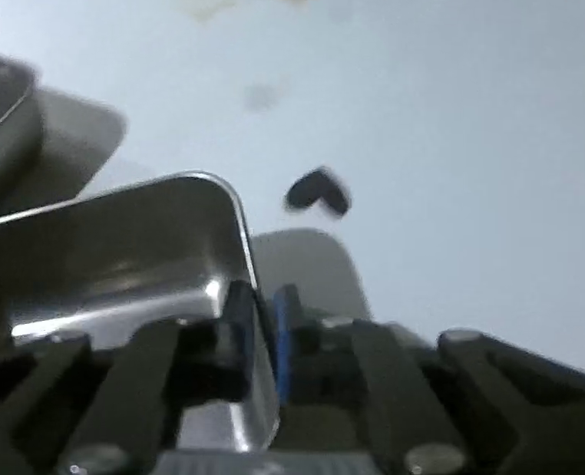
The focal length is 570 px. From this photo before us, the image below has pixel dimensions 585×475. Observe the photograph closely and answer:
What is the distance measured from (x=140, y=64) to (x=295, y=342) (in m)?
0.261

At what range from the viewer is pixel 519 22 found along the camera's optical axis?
316 mm

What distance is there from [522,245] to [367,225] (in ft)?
0.223

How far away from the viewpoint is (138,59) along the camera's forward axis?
320 millimetres

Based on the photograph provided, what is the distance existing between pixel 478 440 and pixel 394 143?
211mm

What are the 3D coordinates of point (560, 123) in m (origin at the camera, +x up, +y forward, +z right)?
(0.055, 0.268, 0.139)

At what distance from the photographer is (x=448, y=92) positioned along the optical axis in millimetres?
286

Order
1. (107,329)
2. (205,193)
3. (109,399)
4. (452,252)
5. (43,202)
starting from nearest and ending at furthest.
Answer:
(109,399) → (205,193) → (107,329) → (452,252) → (43,202)

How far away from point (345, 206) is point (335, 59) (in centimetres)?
10.1

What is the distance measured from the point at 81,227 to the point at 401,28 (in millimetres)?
223

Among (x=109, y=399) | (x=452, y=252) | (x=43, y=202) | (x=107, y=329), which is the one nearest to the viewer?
(x=109, y=399)

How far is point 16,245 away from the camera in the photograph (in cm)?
19.2

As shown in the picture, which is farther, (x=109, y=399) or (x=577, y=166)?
(x=577, y=166)

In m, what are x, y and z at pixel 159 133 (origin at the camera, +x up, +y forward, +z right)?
(0.052, 0.283, -0.068)

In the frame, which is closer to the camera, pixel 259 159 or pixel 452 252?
pixel 452 252

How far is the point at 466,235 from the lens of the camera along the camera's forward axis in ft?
0.776

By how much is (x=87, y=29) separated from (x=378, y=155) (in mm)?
216

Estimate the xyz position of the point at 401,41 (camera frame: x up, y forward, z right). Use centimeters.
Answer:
(11.1, 31.1, 6.4)

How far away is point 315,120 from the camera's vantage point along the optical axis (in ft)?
0.919

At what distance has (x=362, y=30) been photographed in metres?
0.320

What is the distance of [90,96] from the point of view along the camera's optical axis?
0.304 meters

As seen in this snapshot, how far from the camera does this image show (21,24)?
0.356 metres

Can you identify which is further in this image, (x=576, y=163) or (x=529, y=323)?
(x=576, y=163)
